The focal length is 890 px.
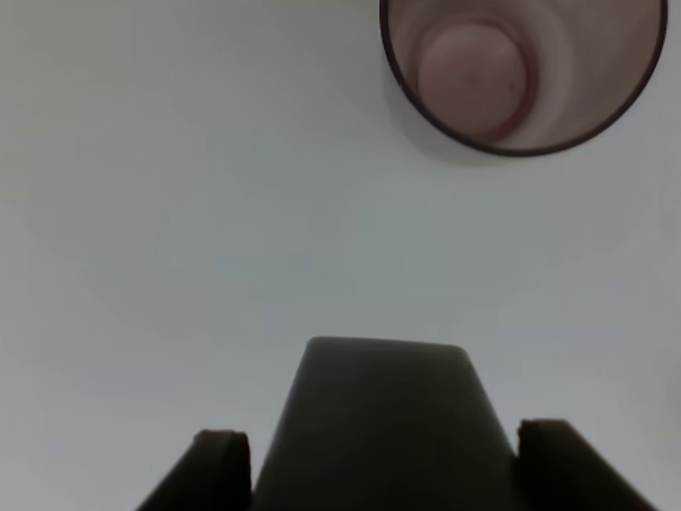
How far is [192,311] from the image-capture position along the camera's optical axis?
0.29 metres

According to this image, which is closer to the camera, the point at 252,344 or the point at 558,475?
the point at 558,475

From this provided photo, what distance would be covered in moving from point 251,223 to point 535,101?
0.324ft

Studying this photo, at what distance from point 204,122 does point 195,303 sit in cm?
5.9

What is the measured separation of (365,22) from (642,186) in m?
0.10

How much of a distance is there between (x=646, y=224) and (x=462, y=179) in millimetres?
61

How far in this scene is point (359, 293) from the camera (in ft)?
0.95

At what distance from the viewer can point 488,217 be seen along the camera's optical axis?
28.7 cm

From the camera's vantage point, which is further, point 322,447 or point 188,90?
point 188,90

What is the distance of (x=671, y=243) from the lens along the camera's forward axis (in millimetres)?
286

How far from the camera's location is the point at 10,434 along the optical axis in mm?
297

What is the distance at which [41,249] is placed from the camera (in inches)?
11.49

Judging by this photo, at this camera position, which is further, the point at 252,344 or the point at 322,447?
the point at 252,344

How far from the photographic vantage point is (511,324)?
28.9 cm

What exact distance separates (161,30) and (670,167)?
0.554 feet

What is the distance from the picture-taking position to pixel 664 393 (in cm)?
29.0

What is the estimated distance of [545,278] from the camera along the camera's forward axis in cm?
28.8

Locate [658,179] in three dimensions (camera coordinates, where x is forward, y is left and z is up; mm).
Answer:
(284, -102, 25)

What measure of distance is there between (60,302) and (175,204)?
0.05 m

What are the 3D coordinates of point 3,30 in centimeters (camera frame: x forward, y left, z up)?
(28.6, 10.7, 7.2)

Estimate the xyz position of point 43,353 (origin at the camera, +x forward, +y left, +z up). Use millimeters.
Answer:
(295, 97, -32)
